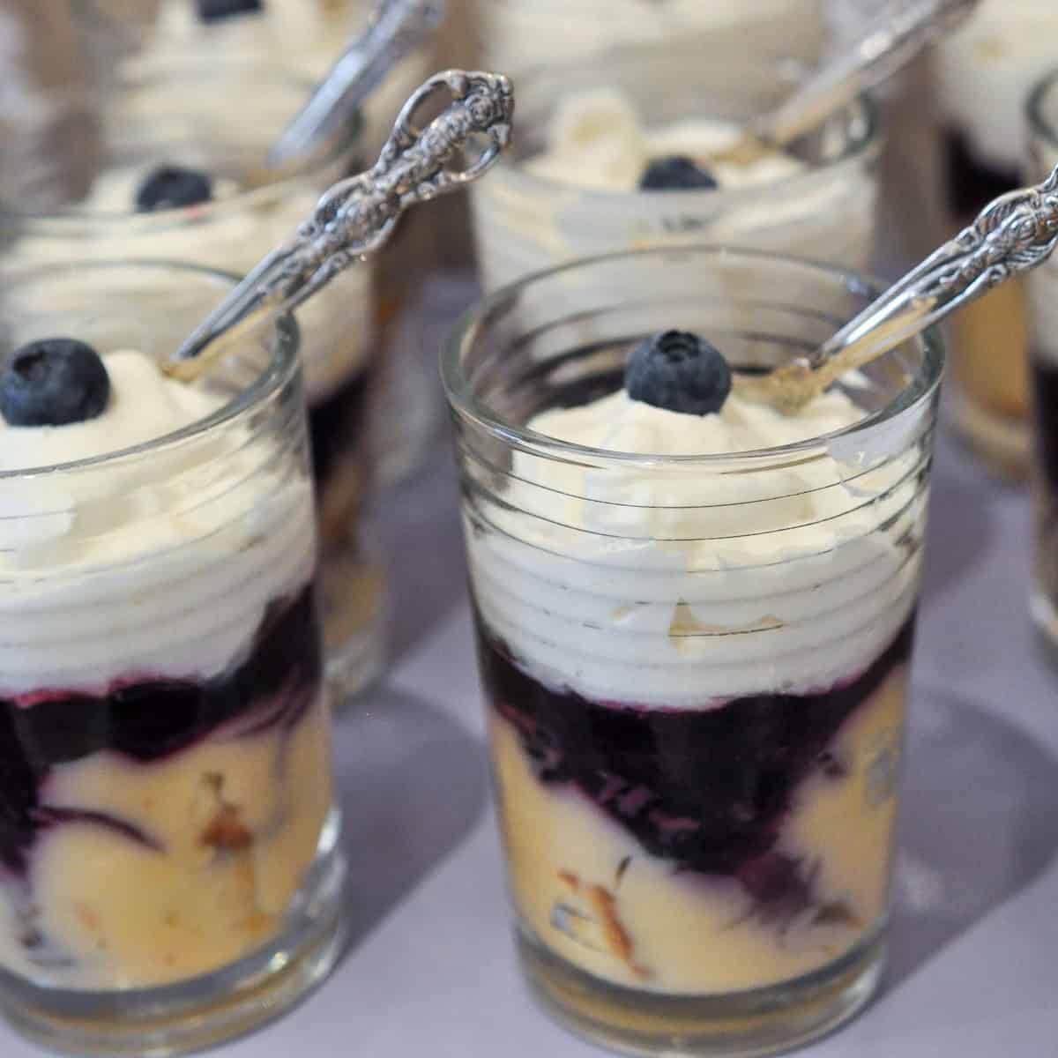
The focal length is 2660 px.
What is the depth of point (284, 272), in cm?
36.4
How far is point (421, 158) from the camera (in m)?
0.349
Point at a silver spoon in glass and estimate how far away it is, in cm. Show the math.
Pixel: (363, 210)
Opposite edges: (173, 375), (509, 83)
Span in the image = √((509 − 173)² + (375 − 83)²) = 445 px
Real span ≈ 5.9 cm
Depth = focal length × real span / span in the image = 2660 × 5.9 / 445 = 35.3 cm
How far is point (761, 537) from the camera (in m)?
0.331
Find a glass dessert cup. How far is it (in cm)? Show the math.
Pixel: (677, 216)
Opposite edges: (474, 187), (874, 162)
Span in the image = √((874 − 474)² + (187 − 162)²) = 401 px
Real span ≈ 6.6 cm
Depth = focal length × real span / span in the image = 2660 × 6.6 / 401 = 43.8 cm
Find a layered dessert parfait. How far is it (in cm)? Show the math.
Pixel: (691, 657)
Opposite edges: (659, 257), (735, 1051)
Span in the image = √((735 − 659)² + (1051 − 257)²) = 798 px
Real span ≈ 10.5 cm
Depth = focal length × real span / span in the image = 2660 × 10.5 / 798 = 35.0 cm
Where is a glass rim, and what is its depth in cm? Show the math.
Pixel: (661, 459)
Opposite edges: (441, 375), (941, 358)
Span in the image = √((941 − 441)² + (375 − 358)²) = 500 px
Real span ≈ 6.5 cm
Depth = focal length × real span / span in the image = 2660 × 6.5 / 500 = 34.6 cm
